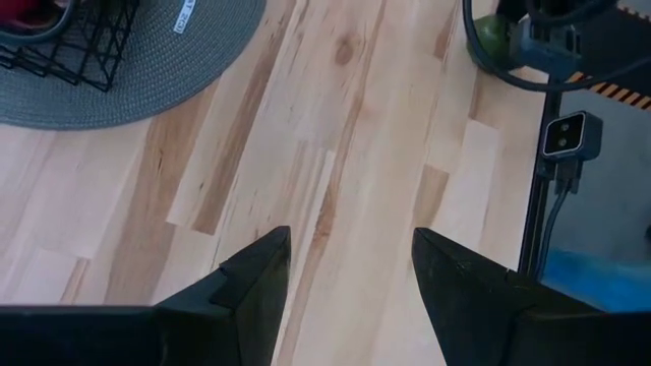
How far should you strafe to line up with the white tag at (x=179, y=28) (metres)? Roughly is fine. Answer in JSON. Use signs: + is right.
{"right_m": -0.15}
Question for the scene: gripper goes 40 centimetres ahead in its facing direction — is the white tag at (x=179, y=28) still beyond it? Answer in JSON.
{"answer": false}
